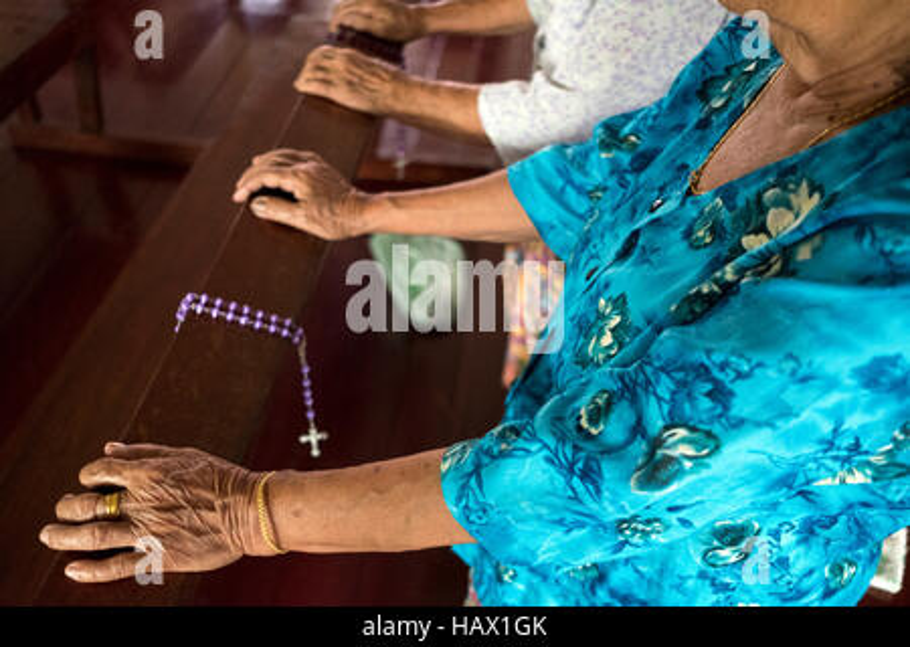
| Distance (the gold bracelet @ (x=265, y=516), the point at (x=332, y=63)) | 634 mm |
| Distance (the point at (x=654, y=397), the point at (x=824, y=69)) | 285 mm |
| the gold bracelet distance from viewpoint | 982 mm |
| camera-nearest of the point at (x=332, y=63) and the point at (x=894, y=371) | the point at (x=894, y=371) |
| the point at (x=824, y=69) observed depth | 929 mm |
